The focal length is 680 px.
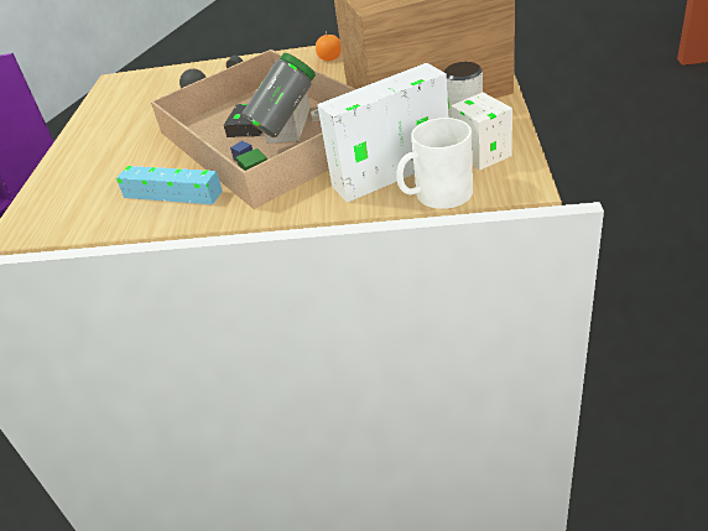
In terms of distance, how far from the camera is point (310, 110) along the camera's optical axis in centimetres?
138.9

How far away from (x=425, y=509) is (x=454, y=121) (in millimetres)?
748

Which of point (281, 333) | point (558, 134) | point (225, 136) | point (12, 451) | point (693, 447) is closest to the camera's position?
point (281, 333)

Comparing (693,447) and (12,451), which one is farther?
(12,451)

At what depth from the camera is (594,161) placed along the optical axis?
8.634 ft

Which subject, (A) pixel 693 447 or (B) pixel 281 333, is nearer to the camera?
(B) pixel 281 333

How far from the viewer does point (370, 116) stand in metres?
1.059

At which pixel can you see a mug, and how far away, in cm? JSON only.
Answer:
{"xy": [440, 165], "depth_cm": 103.3}

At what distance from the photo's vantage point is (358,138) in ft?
3.510

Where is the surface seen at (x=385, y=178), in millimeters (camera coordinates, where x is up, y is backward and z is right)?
(147, -1143, 52)

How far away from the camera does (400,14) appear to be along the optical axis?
46.04 inches

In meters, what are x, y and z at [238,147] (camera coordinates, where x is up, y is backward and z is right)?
(0.222, -1.255, -0.218)

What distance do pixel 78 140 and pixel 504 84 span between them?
0.906 metres

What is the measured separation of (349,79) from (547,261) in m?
0.667

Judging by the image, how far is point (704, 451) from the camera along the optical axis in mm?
1698

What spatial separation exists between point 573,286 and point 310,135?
1.956 ft

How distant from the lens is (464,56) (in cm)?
125.3

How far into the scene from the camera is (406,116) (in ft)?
3.585
